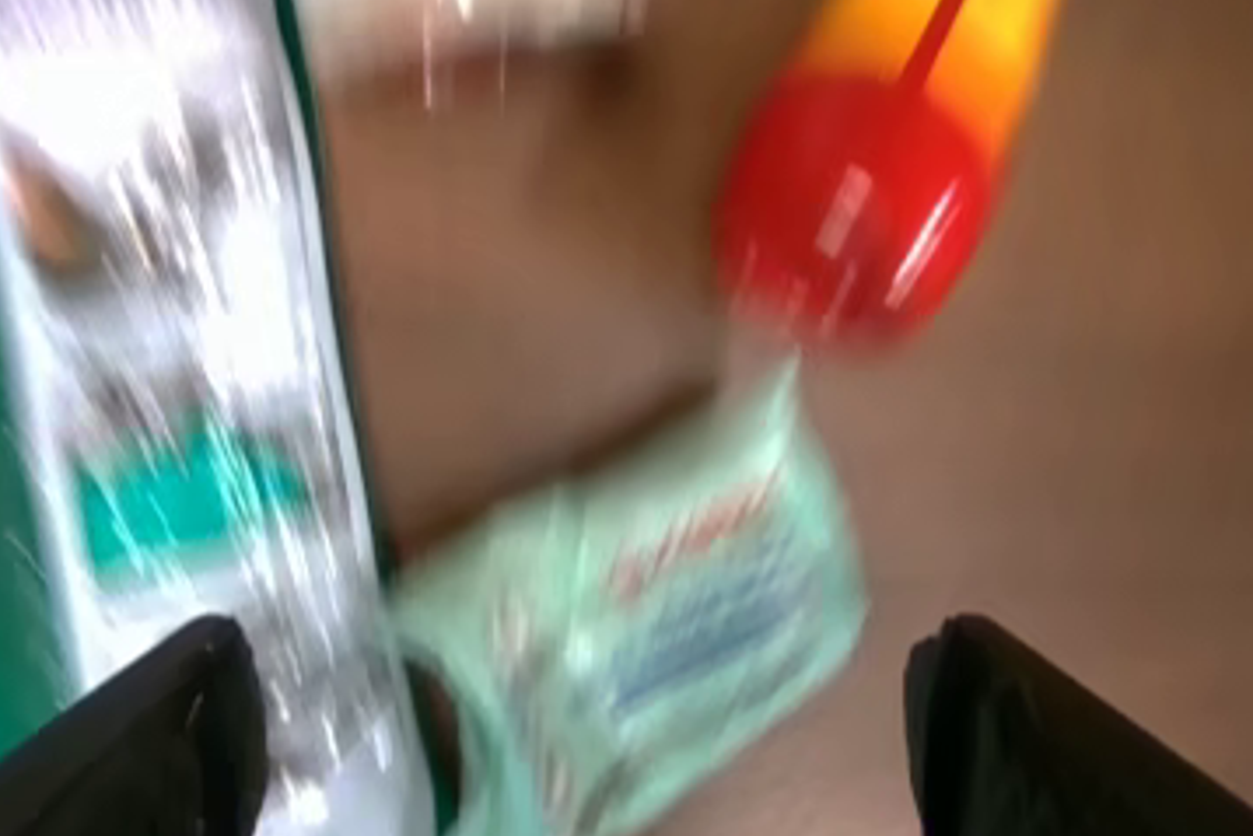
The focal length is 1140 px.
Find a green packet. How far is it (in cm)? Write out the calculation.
Position in the image: (635, 620)
Edge pixels: (545, 493), (689, 785)
Span in pixels = sqrt((689 - 545)^2 + (785 - 493)^2) = 326 px
Actual span ≈ 7.0 cm
Distance = focal length * actual span / span in pixels = 1140 * 7.0 / 326 = 24.5 cm
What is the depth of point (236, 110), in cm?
20.3
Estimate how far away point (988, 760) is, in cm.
8.4
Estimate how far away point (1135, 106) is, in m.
0.37
